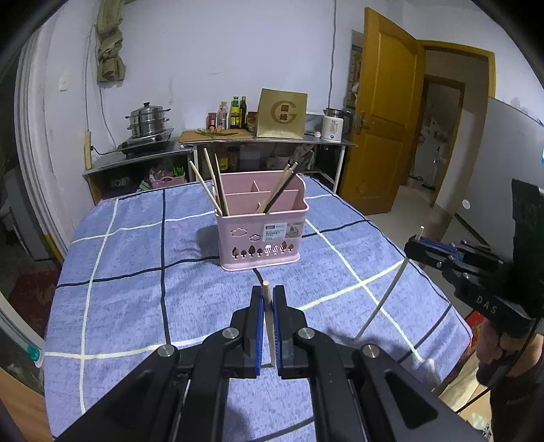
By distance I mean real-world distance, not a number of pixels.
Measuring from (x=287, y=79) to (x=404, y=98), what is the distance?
1032 millimetres

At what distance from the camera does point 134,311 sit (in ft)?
0.859

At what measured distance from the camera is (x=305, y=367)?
6.5cm

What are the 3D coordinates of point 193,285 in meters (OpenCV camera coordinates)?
(-0.122, 0.077, 0.314)

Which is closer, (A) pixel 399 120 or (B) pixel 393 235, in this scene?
(A) pixel 399 120

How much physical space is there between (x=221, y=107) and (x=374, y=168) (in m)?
1.359

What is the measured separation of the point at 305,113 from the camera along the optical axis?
1.110m

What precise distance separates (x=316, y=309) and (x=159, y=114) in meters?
1.360

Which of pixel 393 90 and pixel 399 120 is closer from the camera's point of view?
pixel 393 90

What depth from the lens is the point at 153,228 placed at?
0.429m

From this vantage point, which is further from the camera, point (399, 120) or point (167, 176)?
point (399, 120)

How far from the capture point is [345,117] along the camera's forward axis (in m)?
1.190

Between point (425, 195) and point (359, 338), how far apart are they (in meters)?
3.608

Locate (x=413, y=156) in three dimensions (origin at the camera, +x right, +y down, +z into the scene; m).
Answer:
(2.309, -1.301, 2.586)

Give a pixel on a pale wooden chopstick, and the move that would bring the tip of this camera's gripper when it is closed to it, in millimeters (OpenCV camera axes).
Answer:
(267, 294), offset (-1, -3, -17)

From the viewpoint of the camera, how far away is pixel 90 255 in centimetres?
33.8

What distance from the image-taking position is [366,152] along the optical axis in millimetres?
1465

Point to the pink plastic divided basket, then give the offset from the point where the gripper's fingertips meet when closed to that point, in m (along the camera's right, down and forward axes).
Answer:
[260,235], offset (-0.014, -0.039, 0.201)

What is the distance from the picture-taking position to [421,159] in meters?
2.790
